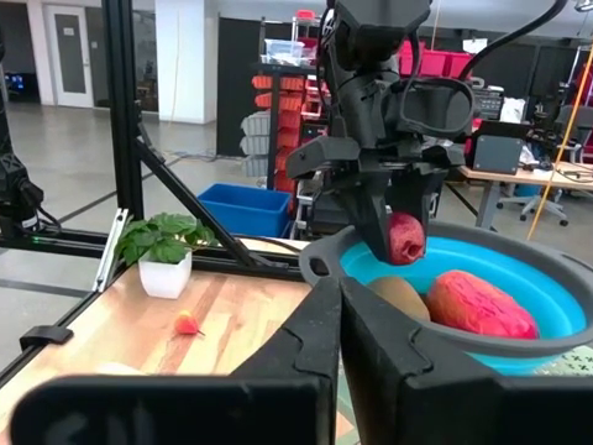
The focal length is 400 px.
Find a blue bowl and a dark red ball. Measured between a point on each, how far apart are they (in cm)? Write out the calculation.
Blue bowl: at (568, 303), depth ~ 31.1 cm
Dark red ball: at (405, 239), depth ~ 33.4 cm
Difference in the image plane ~ 13.2 cm
Depth difference = 33.4 - 31.1 = 2.3 cm
Straight-line distance = sqrt(difference in the image plane**2 + depth difference**2) = sqrt(13.2**2 + 2.3**2) = 13.4 cm
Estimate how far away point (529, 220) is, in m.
3.565
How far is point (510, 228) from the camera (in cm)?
337.8
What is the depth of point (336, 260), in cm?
30.7
